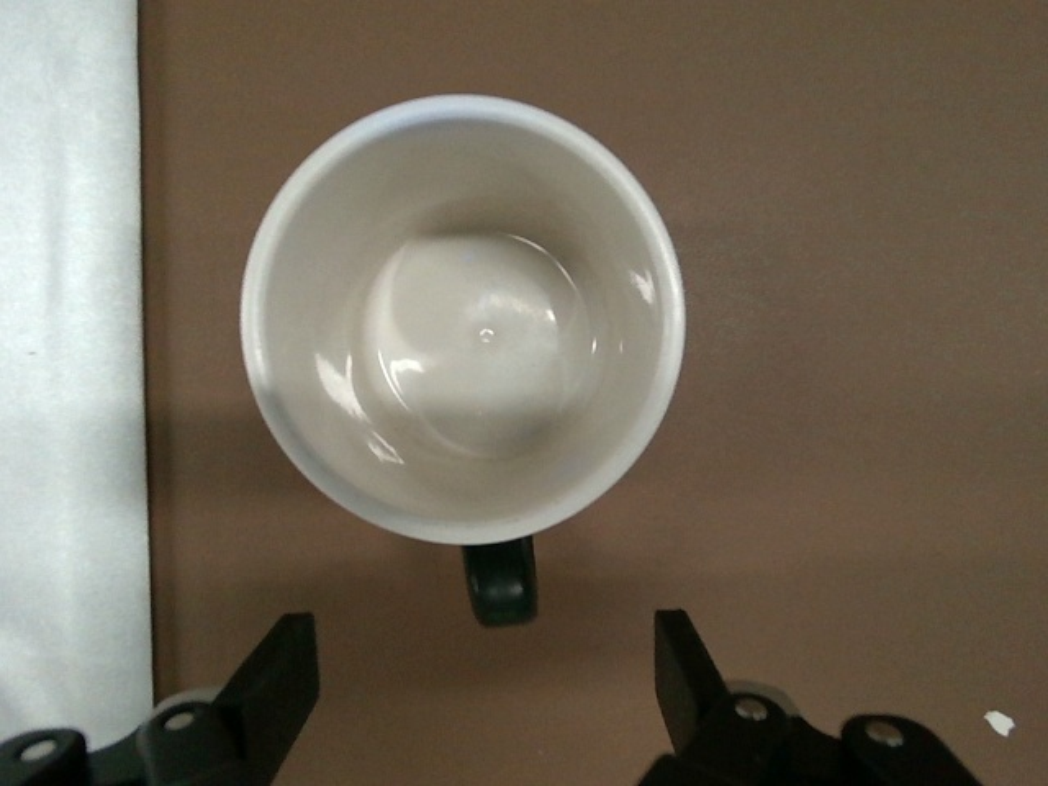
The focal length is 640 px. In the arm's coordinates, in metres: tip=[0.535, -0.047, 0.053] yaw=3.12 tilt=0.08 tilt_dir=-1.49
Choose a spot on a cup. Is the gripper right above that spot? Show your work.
Cup: at (464, 298)
Spot straight below the gripper: (486, 624)
Offset right in the image ≈ -0.009 m
Offset up in the image ≈ 0.092 m
Image right, in the arm's axes = (cos(yaw), sin(yaw)) = (cos(3.12), sin(3.12)) = (-1.000, 0.022)
Image up, in the arm's axes = (-sin(yaw), cos(yaw)) = (-0.022, -1.000)
Move = offset right · image right + offset up · image up = -0.009 · (-1.000, 0.022) + 0.092 · (-0.022, -1.000) = (0.007, -0.092) m
Goal = tip + move = (0.535, -0.047) + (0.007, -0.092) = (0.542, -0.139) m
Length of the move = √(0.007² + (-0.092)²) = 0.092 m
Lined up (within 0.02 m)? 0.092 ≥ 0.02, so no
